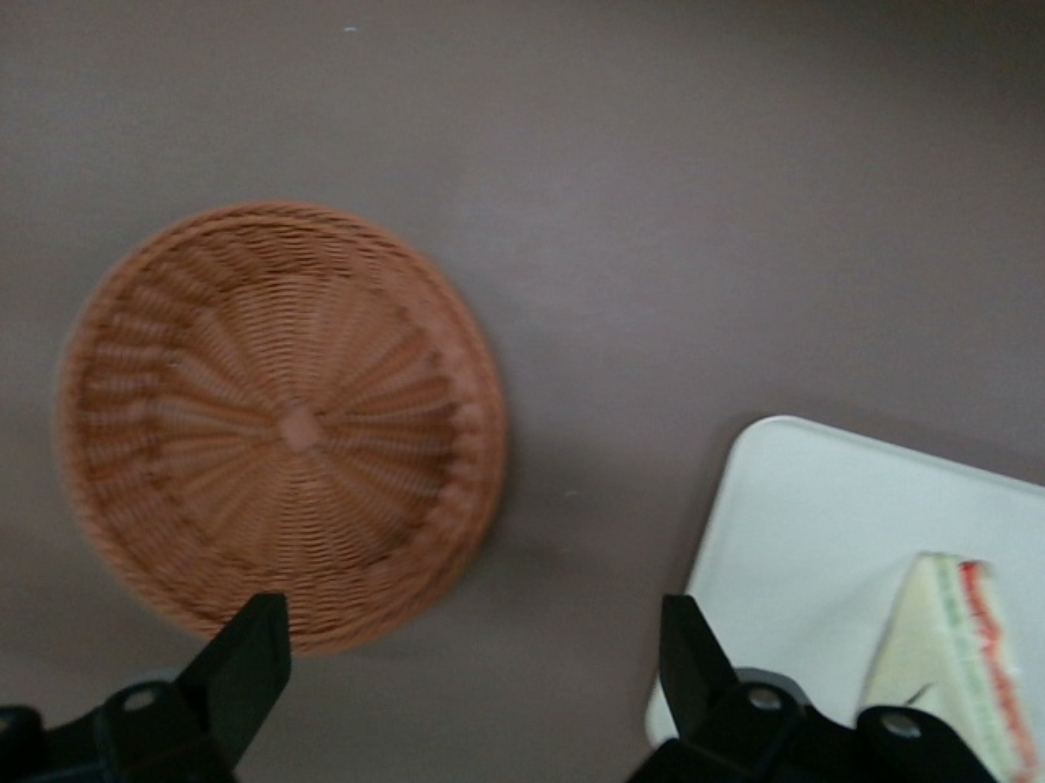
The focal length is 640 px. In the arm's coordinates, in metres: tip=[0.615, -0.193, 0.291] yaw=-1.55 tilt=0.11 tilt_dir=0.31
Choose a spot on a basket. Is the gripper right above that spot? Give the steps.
Basket: at (276, 426)
Where the gripper would land: (521, 449)
Error right in the picture ≈ -0.173 m
Error up in the picture ≈ 0.019 m
Picture right, in the arm's axes = (cos(yaw), sin(yaw)) = (cos(-1.55), sin(-1.55)) = (0.021, -1.000)
Picture up, in the arm's axes = (-sin(yaw), cos(yaw)) = (1.000, 0.021)
Move = error right × picture right + error up × picture up = -0.173 × (0.021, -1.000) + 0.019 × (1.000, 0.021) = (0.015, 0.173) m
Goal = tip + move = (0.615, -0.193) + (0.015, 0.173) = (0.630, -0.020) m
Distance to move = √(0.015² + 0.173²) = 0.174 m
Lined up (within 0.02 m)? 0.174 ≥ 0.02, so no
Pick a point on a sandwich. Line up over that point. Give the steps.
Sandwich: at (947, 651)
Where the gripper would land: (521, 449)
Error right in the picture ≈ 0.285 m
Error up in the picture ≈ -0.134 m
Picture right, in the arm's axes = (cos(yaw), sin(yaw)) = (cos(-1.55), sin(-1.55)) = (0.021, -1.000)
Picture up, in the arm's axes = (-sin(yaw), cos(yaw)) = (1.000, 0.021)
Move = error right × picture right + error up × picture up = 0.285 × (0.021, -1.000) + (-0.134) × (1.000, 0.021) = (-0.128, -0.288) m
Goal = tip + move = (0.615, -0.193) + (-0.128, -0.288) = (0.487, -0.481) m
Distance to move = √((-0.128)² + (-0.288)²) = 0.315 m
Lined up already (within 0.02 m)? 0.315 ≥ 0.02, so no
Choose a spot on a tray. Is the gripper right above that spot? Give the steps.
Tray: at (800, 539)
Where the gripper would land: (521, 449)
Error right in the picture ≈ 0.200 m
Error up in the picture ≈ -0.066 m
Picture right, in the arm's axes = (cos(yaw), sin(yaw)) = (cos(-1.55), sin(-1.55)) = (0.021, -1.000)
Picture up, in the arm's axes = (-sin(yaw), cos(yaw)) = (1.000, 0.021)
Move = error right × picture right + error up × picture up = 0.200 × (0.021, -1.000) + (-0.066) × (1.000, 0.021) = (-0.062, -0.201) m
Goal = tip + move = (0.615, -0.193) + (-0.062, -0.201) = (0.553, -0.394) m
Distance to move = √((-0.062)² + (-0.201)²) = 0.210 m
Lined up (within 0.02 m)? 0.210 ≥ 0.02, so no
